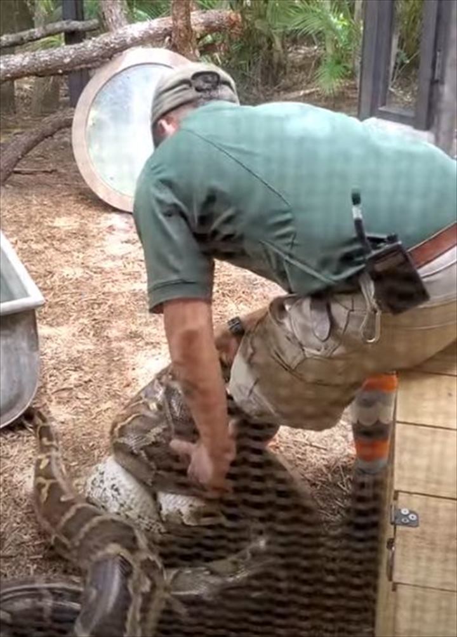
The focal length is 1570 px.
Q: What distance separates the green polo shirt from the camera?
Options: 3.18 m | 5.87 m
A: 3.18 m
Q: how far between the green polo shirt at (282, 196) and the carabiner clip at (369, 309)
Options: 0.29 m | 0.21 m | 0.10 m | 0.14 m
A: 0.29 m
Q: At what distance from the camera does the walkie-talkie appear?
Options: 1.44 m | 2.12 m | 3.10 m
A: 3.10 m
Q: Order the striped sock at (374, 422) and the carabiner clip by distance to the camera: which is closest?
Options: the carabiner clip | the striped sock
A: the carabiner clip
Q: Guess how far point (161, 495) is from the lens.
Options: 6.00 m | 3.89 m
A: 3.89 m
